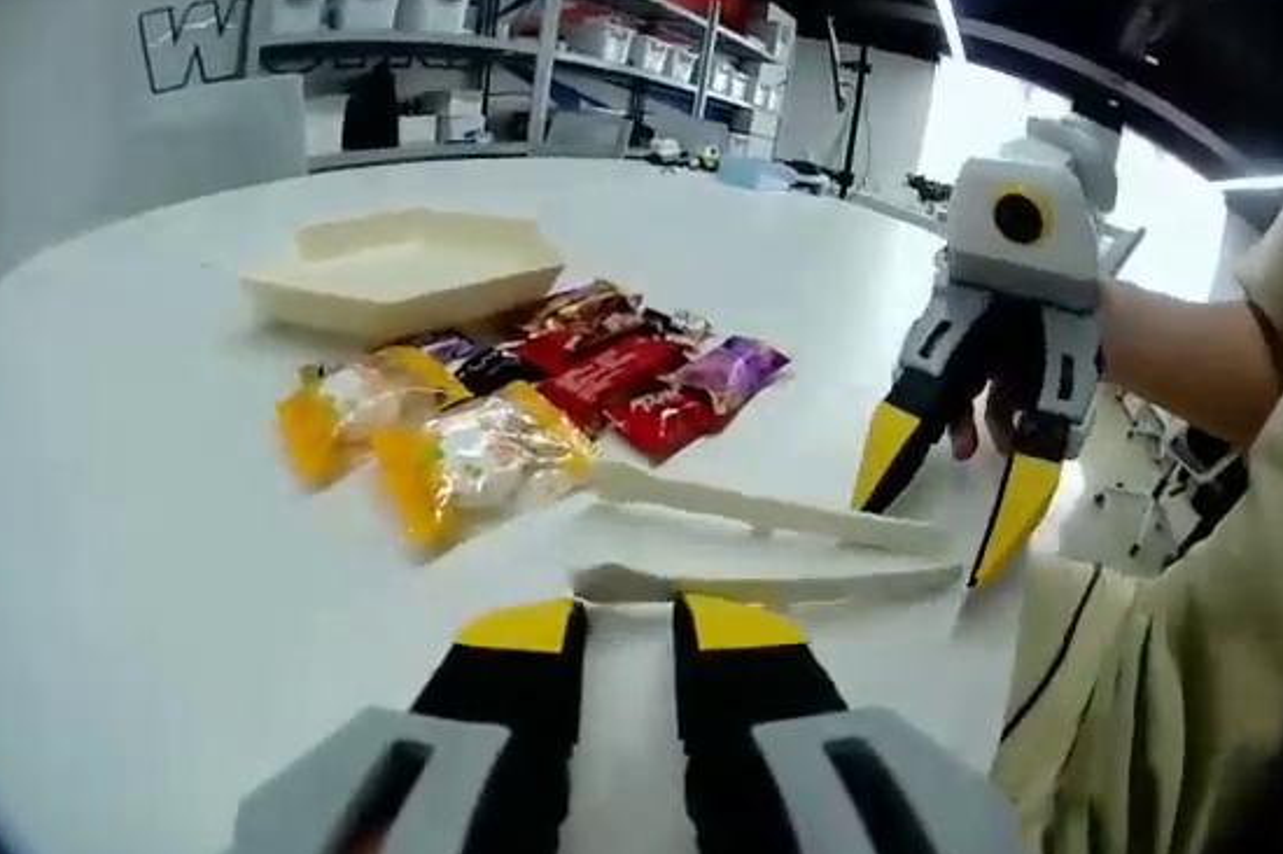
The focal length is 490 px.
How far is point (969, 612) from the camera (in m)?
0.13
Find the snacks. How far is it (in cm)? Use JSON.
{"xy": [530, 395], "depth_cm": 19.1}
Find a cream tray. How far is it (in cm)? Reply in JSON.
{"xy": [407, 267], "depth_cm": 33.1}
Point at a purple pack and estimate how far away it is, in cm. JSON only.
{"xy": [728, 374], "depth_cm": 22.7}
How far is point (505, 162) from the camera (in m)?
1.09
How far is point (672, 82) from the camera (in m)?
2.91
